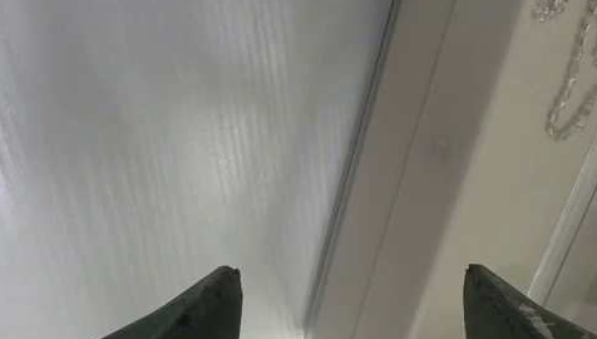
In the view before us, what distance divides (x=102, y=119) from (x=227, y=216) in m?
0.06

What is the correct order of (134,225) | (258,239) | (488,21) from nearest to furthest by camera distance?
1. (488,21)
2. (134,225)
3. (258,239)

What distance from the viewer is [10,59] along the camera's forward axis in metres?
0.16

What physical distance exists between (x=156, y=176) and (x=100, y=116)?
0.03m

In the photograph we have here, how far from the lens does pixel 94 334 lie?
0.21 meters

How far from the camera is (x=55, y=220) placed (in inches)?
7.35

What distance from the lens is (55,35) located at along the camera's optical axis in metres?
0.17

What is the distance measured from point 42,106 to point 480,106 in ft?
0.42

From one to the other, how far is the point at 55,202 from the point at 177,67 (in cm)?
5.9

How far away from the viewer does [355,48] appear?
20.1cm

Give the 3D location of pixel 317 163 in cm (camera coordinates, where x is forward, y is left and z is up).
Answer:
(21.5, -0.8, 0.2)

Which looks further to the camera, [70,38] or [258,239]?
[258,239]

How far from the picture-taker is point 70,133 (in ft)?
0.58

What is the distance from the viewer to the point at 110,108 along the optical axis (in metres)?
0.18

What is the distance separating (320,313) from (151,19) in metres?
0.14

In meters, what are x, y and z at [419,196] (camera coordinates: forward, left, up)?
(0.173, -0.039, -0.009)

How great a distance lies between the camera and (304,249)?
229 millimetres

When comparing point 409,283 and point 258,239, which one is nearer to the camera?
point 409,283

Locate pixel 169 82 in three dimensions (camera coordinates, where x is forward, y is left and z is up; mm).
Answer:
(183, 41, 28)

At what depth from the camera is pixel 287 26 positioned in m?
0.19

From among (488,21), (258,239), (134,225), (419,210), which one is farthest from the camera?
(258,239)

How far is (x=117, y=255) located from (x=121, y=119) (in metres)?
0.05

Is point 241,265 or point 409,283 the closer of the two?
point 409,283
